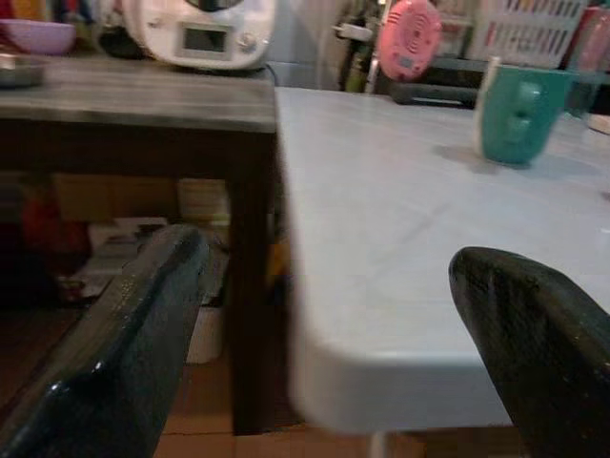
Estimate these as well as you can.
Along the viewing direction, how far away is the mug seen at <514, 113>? The depth is 366 millimeters.
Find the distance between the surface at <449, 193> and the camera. It's 321 millimeters away.
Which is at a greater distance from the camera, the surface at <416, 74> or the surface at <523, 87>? The surface at <416, 74>, I'd say.
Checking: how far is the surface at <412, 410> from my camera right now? The camera is 150 millimeters from the surface at <412, 410>.
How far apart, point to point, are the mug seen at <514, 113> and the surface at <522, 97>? Somewhere around 15 millimeters.
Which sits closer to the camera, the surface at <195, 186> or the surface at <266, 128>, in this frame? Closer: the surface at <266, 128>
